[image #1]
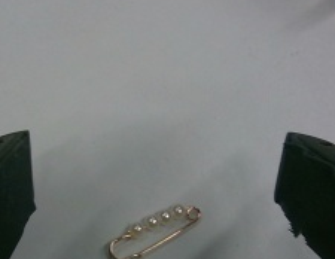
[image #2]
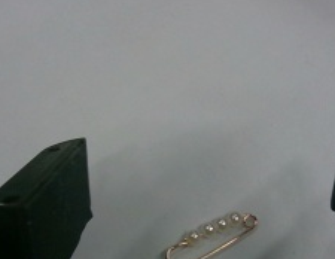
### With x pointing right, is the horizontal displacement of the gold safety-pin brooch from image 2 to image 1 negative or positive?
Negative

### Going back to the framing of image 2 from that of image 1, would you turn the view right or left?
Left

